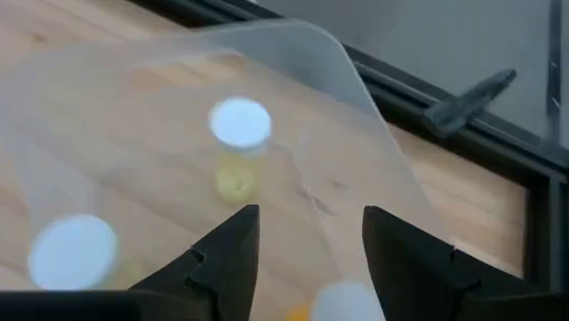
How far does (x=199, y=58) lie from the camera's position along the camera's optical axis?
255mm

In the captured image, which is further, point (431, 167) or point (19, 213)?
point (431, 167)

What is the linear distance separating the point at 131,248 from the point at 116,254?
0.064 m

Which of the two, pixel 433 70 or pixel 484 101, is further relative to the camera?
pixel 433 70

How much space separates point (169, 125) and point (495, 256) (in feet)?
0.734

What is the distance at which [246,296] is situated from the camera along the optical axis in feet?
0.278

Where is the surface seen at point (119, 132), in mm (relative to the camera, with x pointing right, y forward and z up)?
(-104, 215, 18)

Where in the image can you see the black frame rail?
(503, 158)

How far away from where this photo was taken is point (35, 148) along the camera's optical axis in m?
0.201

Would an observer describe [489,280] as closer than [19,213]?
Yes

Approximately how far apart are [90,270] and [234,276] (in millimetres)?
72

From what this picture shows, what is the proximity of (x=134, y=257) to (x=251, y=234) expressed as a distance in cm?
12.4

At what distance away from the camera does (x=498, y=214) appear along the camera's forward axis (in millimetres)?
230

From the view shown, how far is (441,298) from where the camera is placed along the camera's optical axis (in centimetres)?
6.4

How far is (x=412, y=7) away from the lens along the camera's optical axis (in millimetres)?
1585

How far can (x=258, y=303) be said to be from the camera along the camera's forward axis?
0.589 ft

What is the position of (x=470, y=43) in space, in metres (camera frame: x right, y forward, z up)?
(0.831, 1.518, 0.524)

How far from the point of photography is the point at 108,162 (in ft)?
0.671
